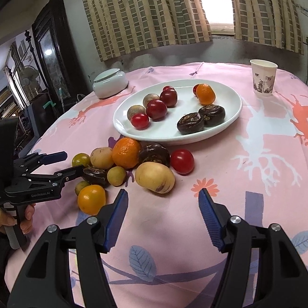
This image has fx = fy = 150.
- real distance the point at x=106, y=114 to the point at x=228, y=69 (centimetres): 43.9
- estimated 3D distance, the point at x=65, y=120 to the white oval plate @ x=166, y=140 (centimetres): 44.5
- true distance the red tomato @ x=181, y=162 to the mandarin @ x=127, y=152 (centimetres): 7.4
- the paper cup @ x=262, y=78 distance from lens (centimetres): 23.0
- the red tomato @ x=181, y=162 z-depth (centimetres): 17.7
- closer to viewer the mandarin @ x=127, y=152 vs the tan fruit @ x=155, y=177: tan fruit
